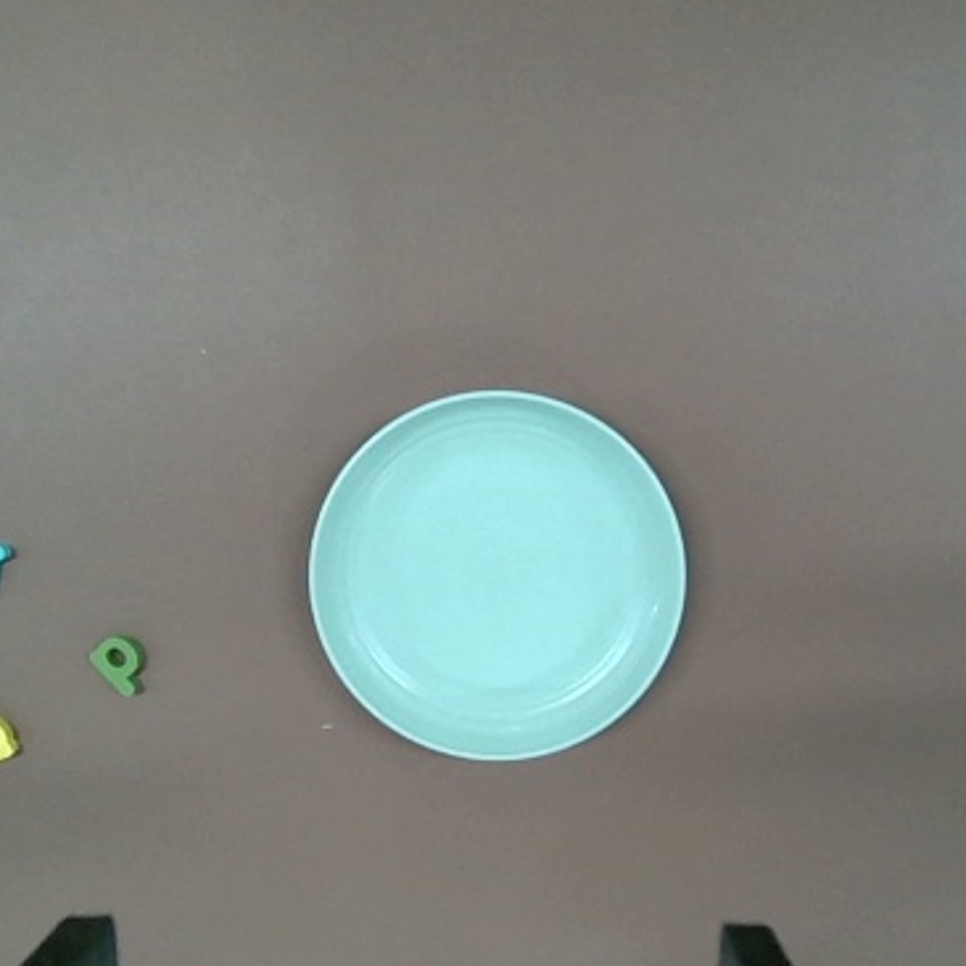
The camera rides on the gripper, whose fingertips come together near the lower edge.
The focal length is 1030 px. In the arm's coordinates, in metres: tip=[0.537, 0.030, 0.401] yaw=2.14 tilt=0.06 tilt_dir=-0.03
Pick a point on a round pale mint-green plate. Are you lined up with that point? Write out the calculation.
Round pale mint-green plate: at (497, 542)
Spot straight below the gripper: (491, 564)
Offset right in the picture ≈ 0.004 m
Offset up in the picture ≈ 0.012 m
Picture right, in the arm's axes = (cos(yaw), sin(yaw)) = (cos(2.14), sin(2.14)) = (-0.539, 0.842)
Picture up, in the arm's axes = (-sin(yaw), cos(yaw)) = (-0.842, -0.539)
Move = offset right × picture right + offset up × picture up = 0.004 × (-0.539, 0.842) + 0.012 × (-0.842, -0.539) = (-0.012, -0.003) m
New position = tip + move = (0.537, 0.030) + (-0.012, -0.003) = (0.525, 0.027) m
Distance to move = √((-0.012)² + (-0.003)²) = 0.012 m
Lined up (within 0.02 m)? 0.012 < 0.02, so yes
